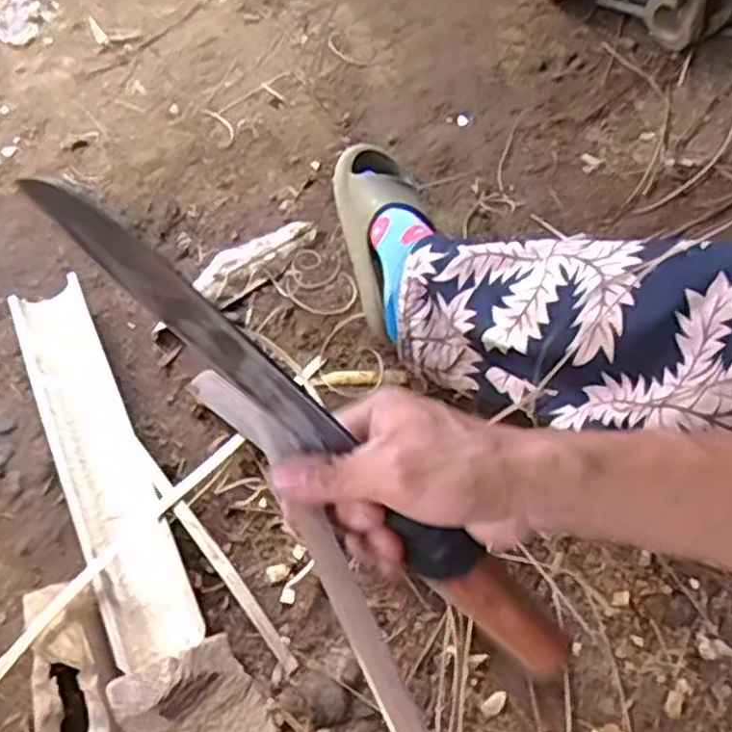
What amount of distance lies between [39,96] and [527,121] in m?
0.664

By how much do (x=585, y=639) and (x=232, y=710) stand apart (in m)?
0.310

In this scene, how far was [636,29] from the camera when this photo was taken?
3.528 ft

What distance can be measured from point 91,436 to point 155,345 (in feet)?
0.428

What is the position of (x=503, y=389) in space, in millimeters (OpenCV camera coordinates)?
(130, 22, 732)

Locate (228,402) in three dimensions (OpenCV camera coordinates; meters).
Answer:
(-0.142, 0.037, 0.798)

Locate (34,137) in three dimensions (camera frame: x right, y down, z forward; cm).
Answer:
(-43.9, -30.3, 102.1)

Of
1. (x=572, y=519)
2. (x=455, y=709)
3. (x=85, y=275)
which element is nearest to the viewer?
(x=572, y=519)

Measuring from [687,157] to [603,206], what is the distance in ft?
0.456

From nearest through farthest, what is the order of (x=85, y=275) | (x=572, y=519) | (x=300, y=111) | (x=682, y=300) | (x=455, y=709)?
(x=572, y=519) → (x=682, y=300) → (x=455, y=709) → (x=85, y=275) → (x=300, y=111)

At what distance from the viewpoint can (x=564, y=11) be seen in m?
1.095

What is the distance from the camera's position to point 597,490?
1.125 feet

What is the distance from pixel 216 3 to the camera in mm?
1134

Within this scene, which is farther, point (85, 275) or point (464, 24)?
point (464, 24)

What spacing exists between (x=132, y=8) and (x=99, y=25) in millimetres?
56

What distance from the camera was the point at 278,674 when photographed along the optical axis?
67.0 cm

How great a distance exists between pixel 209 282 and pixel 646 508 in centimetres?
64.5

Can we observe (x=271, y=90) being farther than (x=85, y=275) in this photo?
Yes

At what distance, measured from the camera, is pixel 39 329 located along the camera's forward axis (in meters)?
0.832

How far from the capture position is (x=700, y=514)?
33.8 cm

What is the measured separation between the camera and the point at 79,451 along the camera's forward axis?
77.6cm

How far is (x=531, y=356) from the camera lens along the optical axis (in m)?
0.678

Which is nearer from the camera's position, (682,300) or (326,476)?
(326,476)
